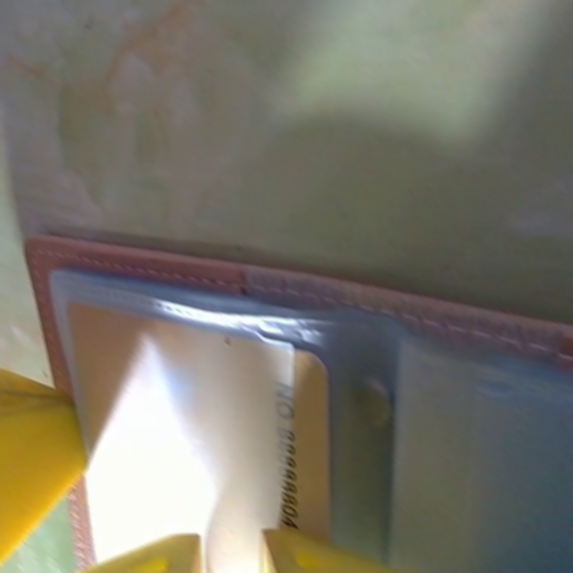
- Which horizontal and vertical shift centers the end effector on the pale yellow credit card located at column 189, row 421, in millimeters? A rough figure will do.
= 7 left / 15 up
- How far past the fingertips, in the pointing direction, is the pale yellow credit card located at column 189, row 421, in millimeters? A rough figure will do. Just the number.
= 17
